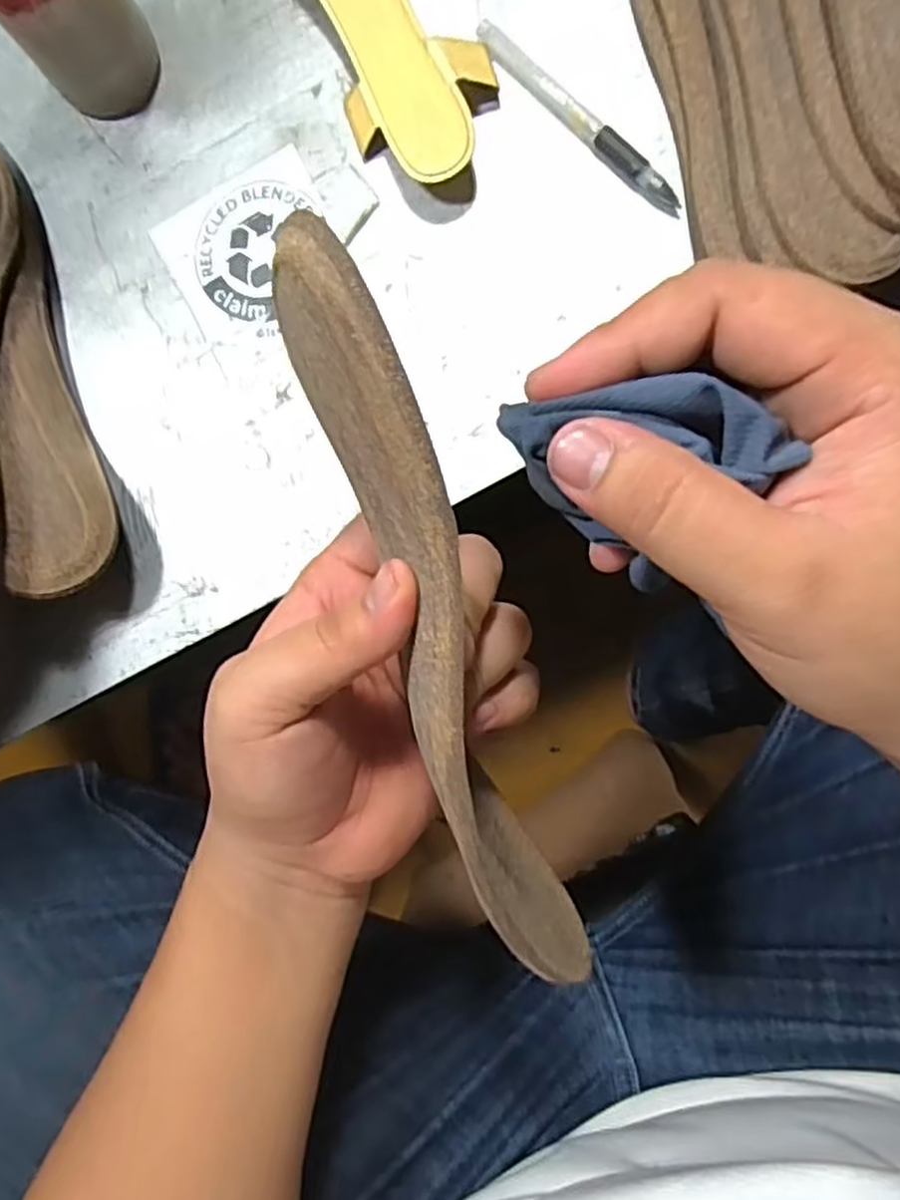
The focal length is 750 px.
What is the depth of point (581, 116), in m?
0.353
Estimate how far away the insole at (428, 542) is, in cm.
23.4
